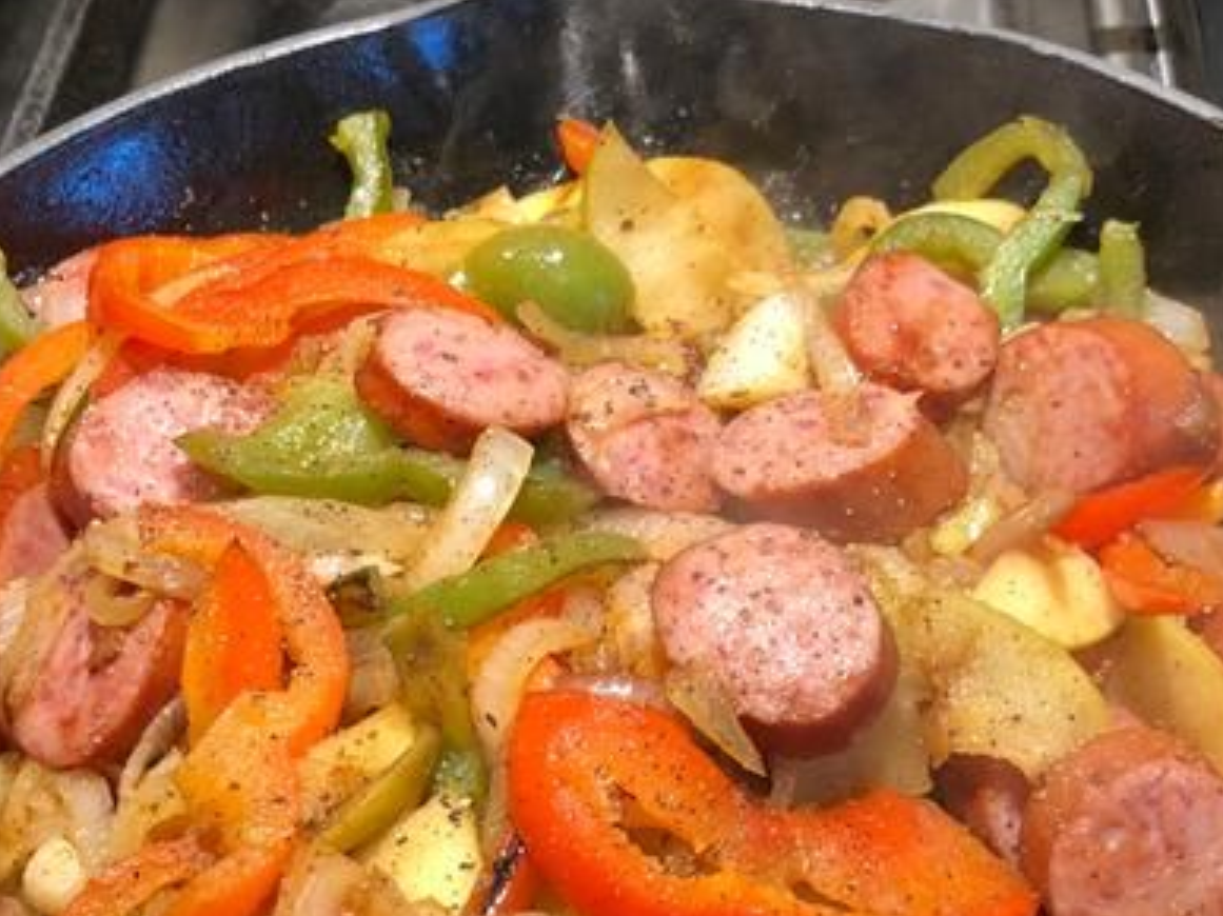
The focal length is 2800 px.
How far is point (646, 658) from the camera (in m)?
0.397
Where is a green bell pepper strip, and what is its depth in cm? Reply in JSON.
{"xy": [361, 459], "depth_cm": 42.2}
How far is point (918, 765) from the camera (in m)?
0.395
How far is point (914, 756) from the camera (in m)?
0.395
